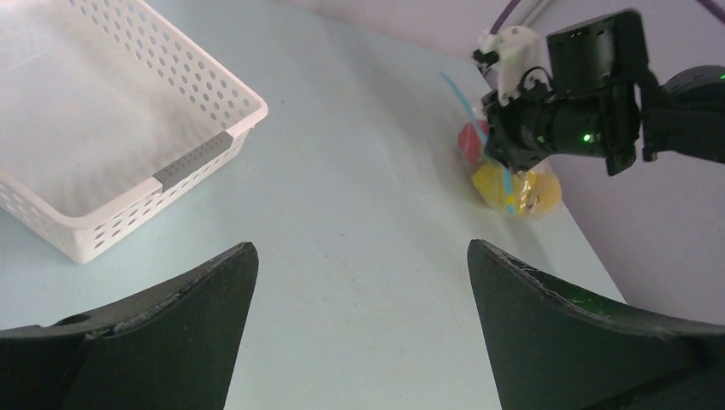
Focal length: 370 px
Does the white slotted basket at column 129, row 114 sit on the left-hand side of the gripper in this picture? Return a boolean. True
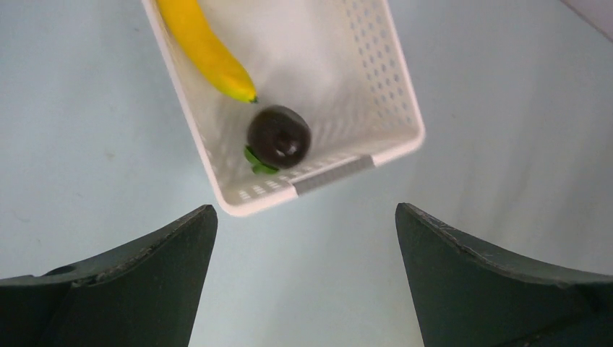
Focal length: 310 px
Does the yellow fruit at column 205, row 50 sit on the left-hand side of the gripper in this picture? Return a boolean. True
